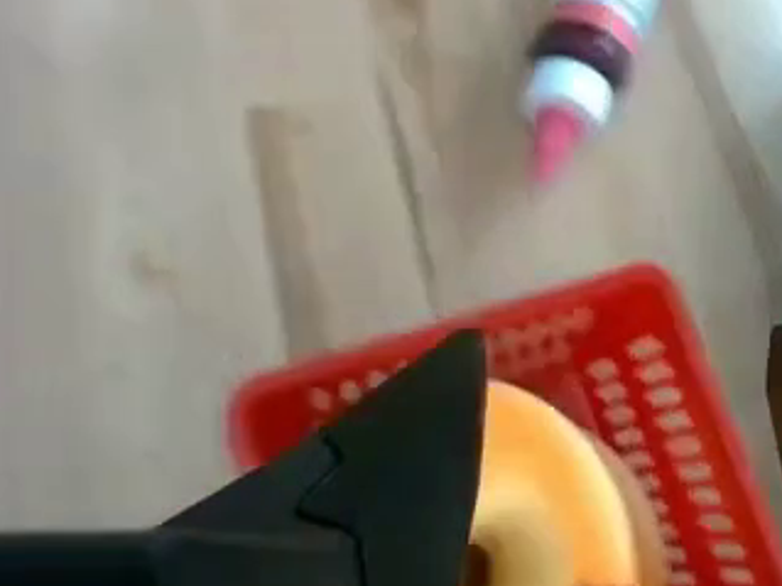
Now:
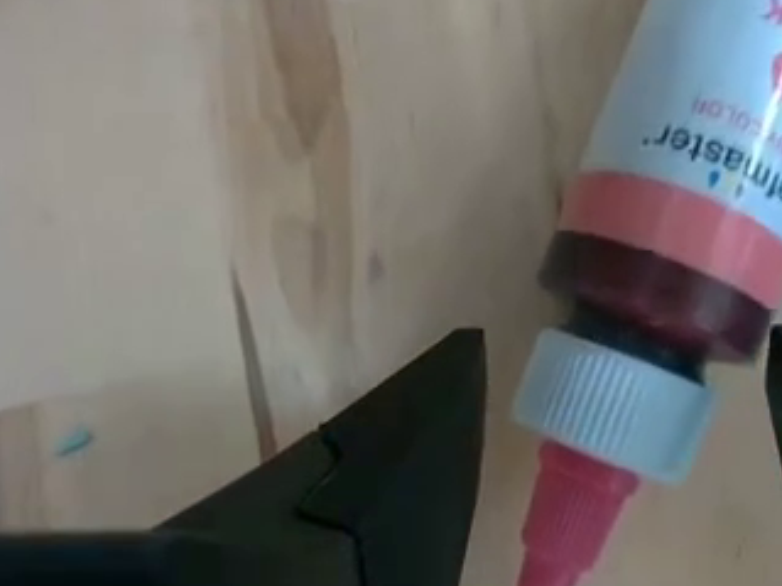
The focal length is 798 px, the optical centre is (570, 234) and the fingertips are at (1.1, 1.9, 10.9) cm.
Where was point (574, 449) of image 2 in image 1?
[560, 98]
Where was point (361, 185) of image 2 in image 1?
[435, 29]
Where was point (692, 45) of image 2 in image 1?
out of view
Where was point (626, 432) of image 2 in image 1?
[582, 87]
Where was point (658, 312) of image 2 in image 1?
[591, 43]
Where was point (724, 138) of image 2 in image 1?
out of view
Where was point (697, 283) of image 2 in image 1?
[604, 35]
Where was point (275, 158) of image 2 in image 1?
[394, 12]
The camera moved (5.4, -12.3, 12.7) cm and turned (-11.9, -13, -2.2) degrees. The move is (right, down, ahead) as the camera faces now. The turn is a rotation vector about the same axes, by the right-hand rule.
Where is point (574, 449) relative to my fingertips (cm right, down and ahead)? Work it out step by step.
Same point in image 1: (560, 98)
Lens distortion: small
Without the rotation = (560, 98) rotated by (11.9, 13, 2.2) degrees = (759, -85)
Parallax in y = -85 − 449 = -534 px
Pixels from centre = -85 − 234 = -319 px
Depth = (focal length × move down − pixels from centre × move ahead) / parallax = (798 × (-12.3) − (-319) × 12.7) / (-534) = (-9815.4 − (-4051.3)) / (-534) = -5764.1 / (-534) = 10.8 cm
Right of the camera = (x − centre x) × depth / focal length = (574 − 570) × 10.8 / 798 = 0.1 cm
Down from the camera = (y − centre y) × depth / focal length = (449 − 234) × 10.8 / 798 = 2.9 cm
Offset = (right, down, depth) − fingertips = (0.1, 2.9, 10.8) − (1.1, 1.9, 10.9) = (-1.0, 1.0, -0.1) cm
Would closing now pinch that exact spot? yes
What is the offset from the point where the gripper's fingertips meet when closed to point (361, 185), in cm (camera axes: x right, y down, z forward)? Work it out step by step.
Same point in image 1: (435, 29)
Lens distortion: small
Without the rotation = (435, 29) rotated by (11.9, 13, 2.2) degrees = (626, -159)
Parallax in y = -159 − 185 = -344 px
Pixels from centre = -159 − 234 = -393 px
Depth = (focal length × move down − pixels from centre × move ahead) / parallax = (798 × (-12.3) − (-393) × 12.7) / (-344) = (-9815.4 − (-4991.1)) / (-344) = -4824.3 / (-344) = 14.0 cm
Right of the camera = (x − centre x) × depth / focal length = (361 − 570) × 14.0 / 798 = -3.7 cm
Down from the camera = (y − centre y) × depth / focal length = (185 − 234) × 14.0 / 798 = -0.9 cm
Offset = (right, down, depth) − fingertips = (-3.7, -0.9, 14.0) − (1.1, 1.9, 10.9) = (-4.8, -2.8, 3.1) cm
Would closing now pinch that exact spot? no
